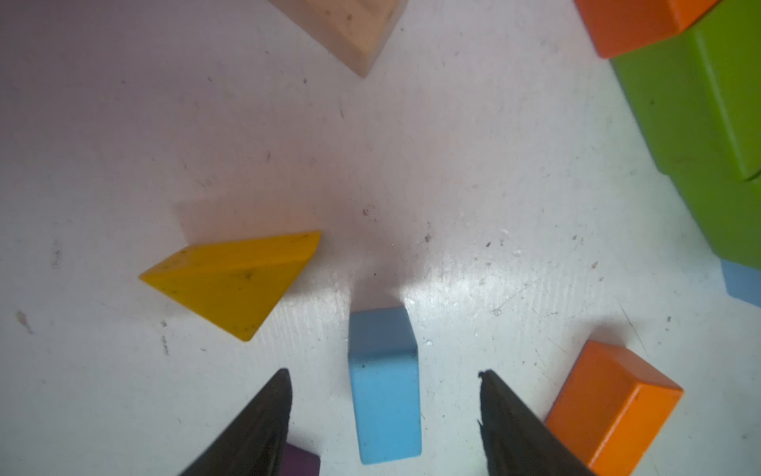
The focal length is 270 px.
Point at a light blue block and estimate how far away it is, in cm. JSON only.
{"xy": [384, 372], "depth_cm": 10.8}
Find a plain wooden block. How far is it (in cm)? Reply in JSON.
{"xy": [352, 25], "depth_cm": 7.4}
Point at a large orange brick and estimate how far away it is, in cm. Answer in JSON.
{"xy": [616, 402], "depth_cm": 13.0}
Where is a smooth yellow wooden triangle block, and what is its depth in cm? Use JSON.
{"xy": [231, 280], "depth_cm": 9.0}
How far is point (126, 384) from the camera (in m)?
0.128
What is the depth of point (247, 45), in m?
0.096
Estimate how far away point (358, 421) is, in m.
0.115
